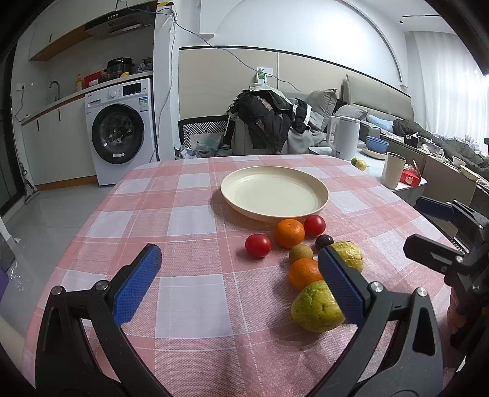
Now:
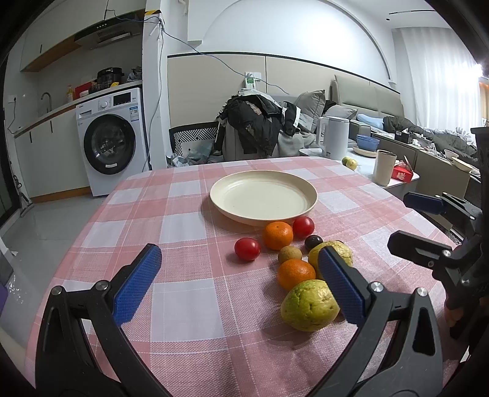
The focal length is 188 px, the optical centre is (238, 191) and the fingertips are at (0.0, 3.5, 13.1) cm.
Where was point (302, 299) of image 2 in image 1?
[315, 300]
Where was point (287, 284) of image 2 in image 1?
[298, 283]
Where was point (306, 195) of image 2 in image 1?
[317, 194]
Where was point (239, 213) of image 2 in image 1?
[250, 208]
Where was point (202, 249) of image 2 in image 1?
[212, 243]
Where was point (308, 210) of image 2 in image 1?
[319, 209]
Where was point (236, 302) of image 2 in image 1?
[245, 299]
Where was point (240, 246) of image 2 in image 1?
[252, 243]
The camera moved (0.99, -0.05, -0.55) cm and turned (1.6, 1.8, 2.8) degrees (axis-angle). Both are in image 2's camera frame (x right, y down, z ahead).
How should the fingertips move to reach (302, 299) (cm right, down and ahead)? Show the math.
Same point in image 1: (315, 300)
Lens distortion: too large to triangulate
Depth by eye ≈ 13.0 cm
Right of the camera ≈ 5.3 cm
Down from the camera ≈ 9.0 cm
From the fingertips = (right, down, depth) - fingertips = (5.3, 9.0, 13.0) - (0.0, 3.5, 13.1) = (5.3, 5.5, -0.1) cm
If I closed now, would that point be between the fingertips? no
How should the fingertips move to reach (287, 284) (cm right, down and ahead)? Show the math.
Same point in image 1: (298, 283)
Lens distortion: too large to triangulate
Depth by eye ≈ 17.0 cm
Right of the camera ≈ 4.9 cm
Down from the camera ≈ 9.5 cm
From the fingertips = (right, down, depth) - fingertips = (4.9, 9.5, 17.0) - (0.0, 3.5, 13.1) = (4.9, 6.0, 3.9) cm
If I closed now, would that point be between the fingertips? no
